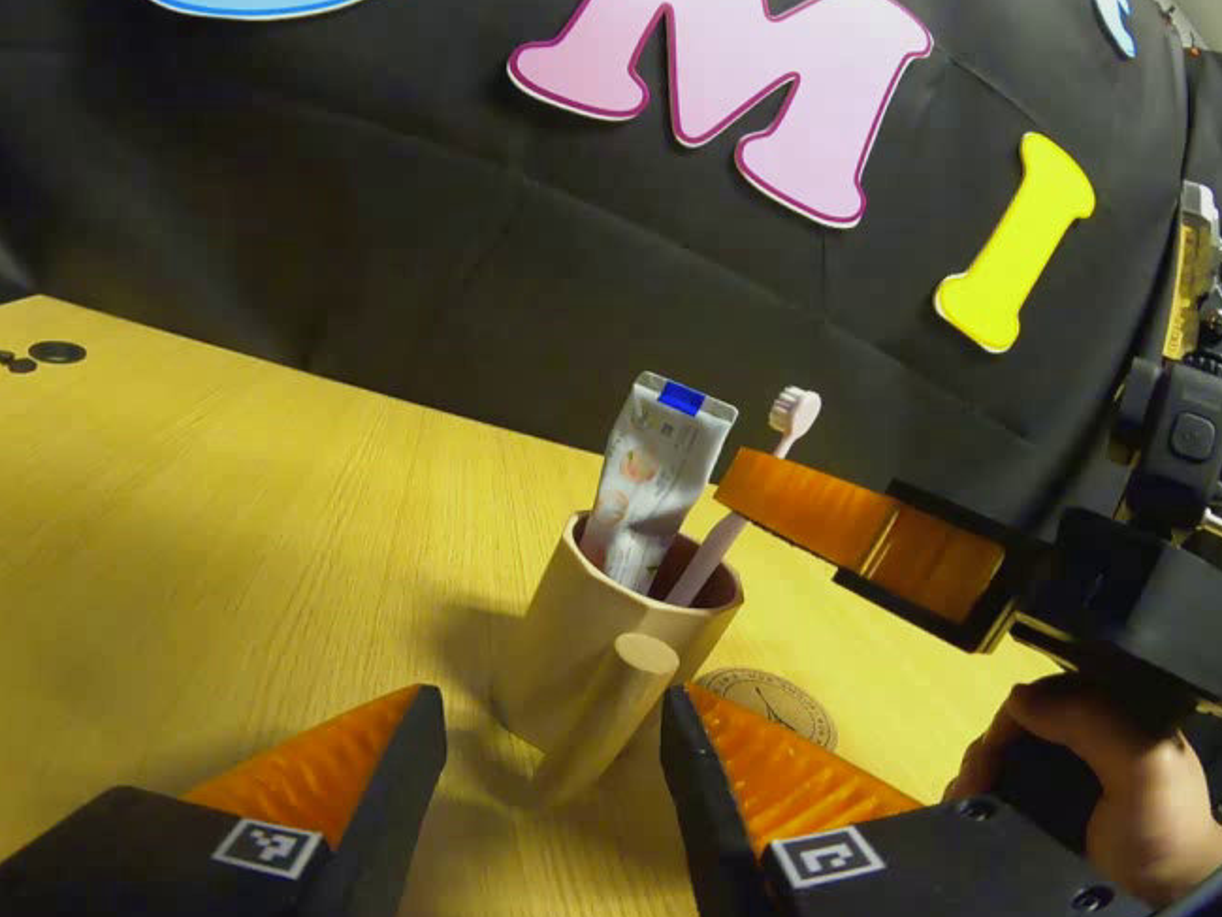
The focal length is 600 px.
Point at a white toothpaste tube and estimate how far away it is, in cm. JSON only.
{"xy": [673, 426], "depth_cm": 21.4}
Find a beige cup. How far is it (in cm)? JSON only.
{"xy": [580, 609], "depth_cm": 19.4}
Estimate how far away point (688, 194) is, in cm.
45.8
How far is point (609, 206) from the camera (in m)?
0.458
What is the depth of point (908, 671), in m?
0.364
